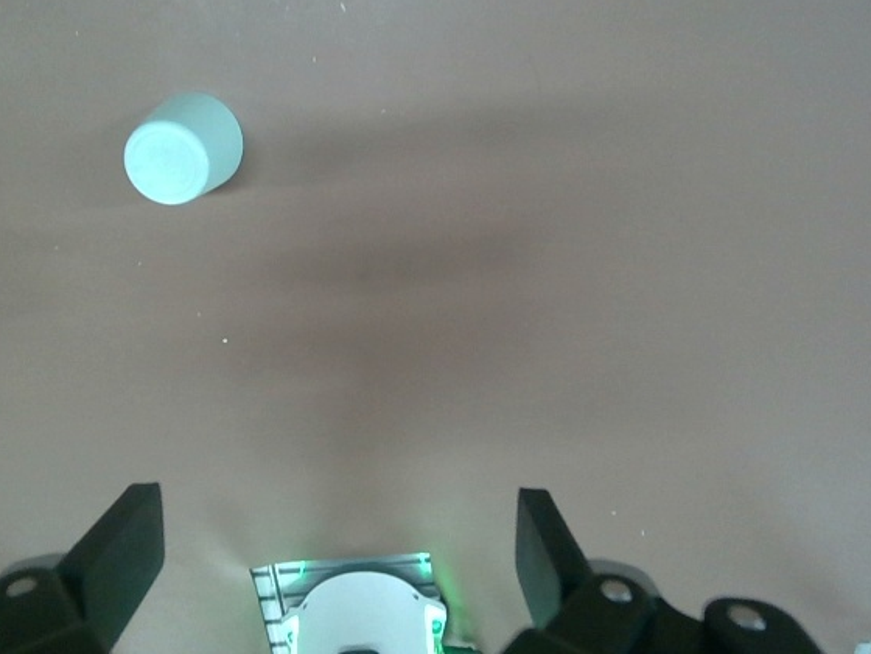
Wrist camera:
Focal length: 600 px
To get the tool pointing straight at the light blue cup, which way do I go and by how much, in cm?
Left 11.8 cm / up 11.8 cm.
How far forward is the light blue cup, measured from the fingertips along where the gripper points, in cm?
24.7 cm.
